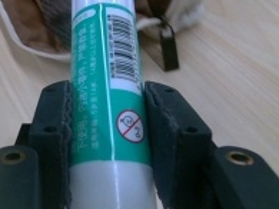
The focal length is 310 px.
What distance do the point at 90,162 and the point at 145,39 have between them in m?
0.150

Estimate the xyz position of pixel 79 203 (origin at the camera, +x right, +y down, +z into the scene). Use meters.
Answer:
(-0.016, 0.026, 0.080)

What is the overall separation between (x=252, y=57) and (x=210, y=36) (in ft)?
0.097

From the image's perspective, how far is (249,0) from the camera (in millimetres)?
242

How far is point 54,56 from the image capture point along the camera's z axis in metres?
0.193

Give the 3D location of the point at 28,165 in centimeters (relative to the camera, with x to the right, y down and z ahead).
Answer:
(-2.4, 1.3, 6.4)

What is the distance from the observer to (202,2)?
0.219 metres

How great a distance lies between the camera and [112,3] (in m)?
0.114

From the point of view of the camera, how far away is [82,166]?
8.4 cm

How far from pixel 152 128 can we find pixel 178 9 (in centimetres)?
12.9

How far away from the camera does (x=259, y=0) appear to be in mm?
242

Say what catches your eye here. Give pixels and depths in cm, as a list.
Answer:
- green-and-white glue stick (109,82): 9.4 cm

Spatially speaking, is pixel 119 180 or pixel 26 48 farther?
pixel 26 48

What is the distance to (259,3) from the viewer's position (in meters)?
0.240

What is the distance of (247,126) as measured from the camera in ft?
0.613

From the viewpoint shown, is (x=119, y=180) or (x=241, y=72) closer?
(x=119, y=180)

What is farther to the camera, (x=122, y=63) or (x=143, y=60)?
(x=143, y=60)

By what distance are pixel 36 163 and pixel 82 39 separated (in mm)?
54
